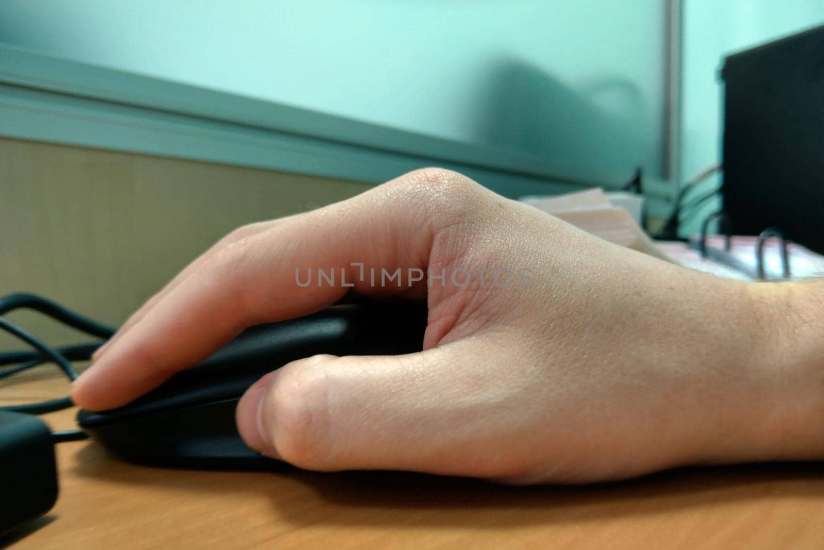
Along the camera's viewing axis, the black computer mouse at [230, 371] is 6.5 inches out.
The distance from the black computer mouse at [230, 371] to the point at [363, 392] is 1.9 inches.
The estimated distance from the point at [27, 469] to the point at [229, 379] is 1.9 inches.
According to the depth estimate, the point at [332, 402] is 5.3 inches from the camera.
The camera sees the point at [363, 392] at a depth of 5.3 inches.
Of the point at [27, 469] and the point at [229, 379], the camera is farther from the point at [229, 379].
